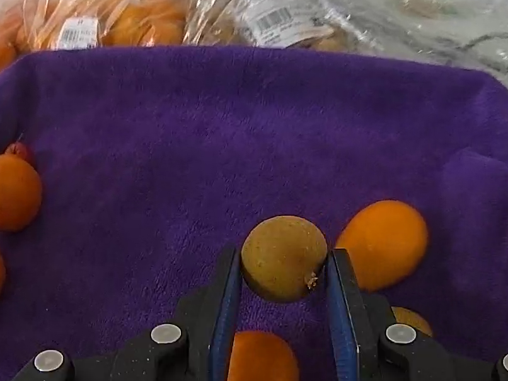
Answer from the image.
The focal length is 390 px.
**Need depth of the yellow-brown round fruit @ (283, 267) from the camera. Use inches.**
4.2 in

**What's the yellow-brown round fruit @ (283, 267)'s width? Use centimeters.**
2.4 cm

